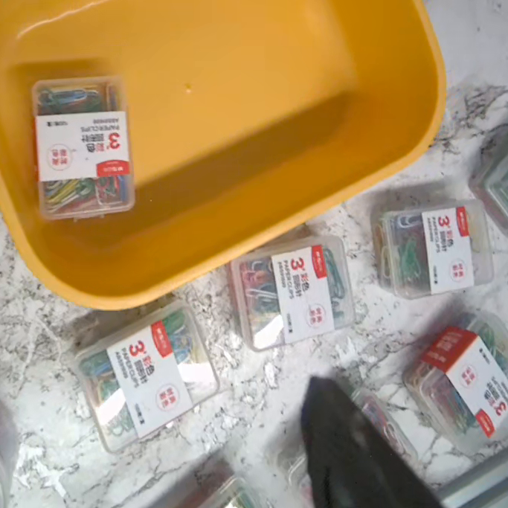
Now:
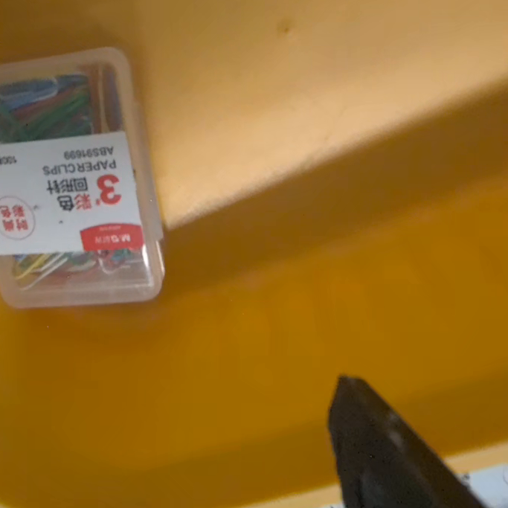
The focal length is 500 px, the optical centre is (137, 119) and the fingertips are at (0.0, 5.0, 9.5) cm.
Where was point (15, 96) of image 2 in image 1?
[63, 98]
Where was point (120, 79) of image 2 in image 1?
[118, 92]
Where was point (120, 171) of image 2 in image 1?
[120, 131]
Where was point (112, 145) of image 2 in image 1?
[118, 117]
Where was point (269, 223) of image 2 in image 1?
[182, 188]
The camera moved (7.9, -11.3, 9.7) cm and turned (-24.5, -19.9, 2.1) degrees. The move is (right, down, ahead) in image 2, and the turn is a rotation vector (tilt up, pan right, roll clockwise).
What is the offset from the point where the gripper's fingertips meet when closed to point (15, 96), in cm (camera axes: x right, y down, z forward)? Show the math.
In image 1: (63, 98)
Lens distortion: small
Without the rotation = (63, 98) rotated by (24.5, 19.9, -2.1) degrees = (238, -139)
Parallax in y = -139 - 96 = -235 px
Pixels from centre = -139 - 119 = -258 px
Depth = (focal length * move down - pixels from centre * move ahead) / parallax = (500 * (-11.3) - (-258) * 9.7) / (-235) = (-5650 - (-2502.6)) / (-235) = -3147.4 / (-235) = 13.4 cm
Right of the camera = (x - centre x) * depth / focal length = (15 - 137) * 13.4 / 500 = -3.3 cm
Down from the camera = (y - centre y) * depth / focal length = (96 - 119) * 13.4 / 500 = -0.6 cm
From the fingertips = (right, down, depth) - fingertips = (-3.3, -0.6, 13.4) - (0.0, 5.0, 9.5) = (-3.3, -5.6, 3.9) cm
Between the fingers? no
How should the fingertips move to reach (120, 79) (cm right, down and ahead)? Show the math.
In image 1: (118, 92)
Lens distortion: small
Without the rotation = (118, 92) rotated by (24.5, 19.9, -2.1) degrees = (303, -156)
Parallax in y = -156 - 79 = -235 px
Pixels from centre = -156 - 119 = -275 px
Depth = (focal length * move down - pixels from centre * move ahead) / parallax = (500 * (-11.3) - (-275) * 9.7) / (-235) = (-5650 - (-2667.5)) / (-235) = -2982.5 / (-235) = 12.7 cm
Right of the camera = (x - centre x) * depth / focal length = (120 - 137) * 12.7 / 500 = -0.4 cm
Down from the camera = (y - centre y) * depth / focal length = (79 - 119) * 12.7 / 500 = -1.0 cm
From the fingertips = (right, down, depth) - fingertips = (-0.4, -1.0, 12.7) - (0.0, 5.0, 9.5) = (-0.4, -6.0, 3.2) cm
Between the fingers? no
